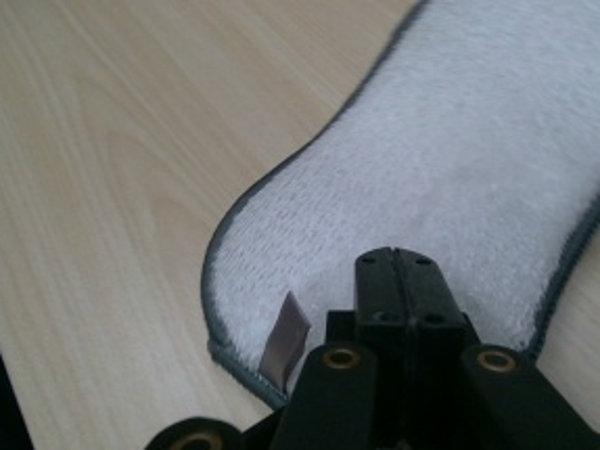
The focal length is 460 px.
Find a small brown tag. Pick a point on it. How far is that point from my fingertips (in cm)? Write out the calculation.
Where the fingertips would meet: at (382, 277), depth ≈ 11.2 cm
Small brown tag: at (283, 350), depth ≈ 10.9 cm
Forward = object depth − fingertip depth = 10.9 − 11.2 = -0.3 cm
Right of the fingertips ≈ -2.4 cm
Down from the fingertips ≈ 1.7 cm
Straight-line distance = √(forward² + right² + down²) = √((-0.3)² + (-2.4)² + 1.7²) = 3.0 cm
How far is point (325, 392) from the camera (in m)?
0.062
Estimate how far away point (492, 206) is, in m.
0.136
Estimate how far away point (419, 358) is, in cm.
7.4
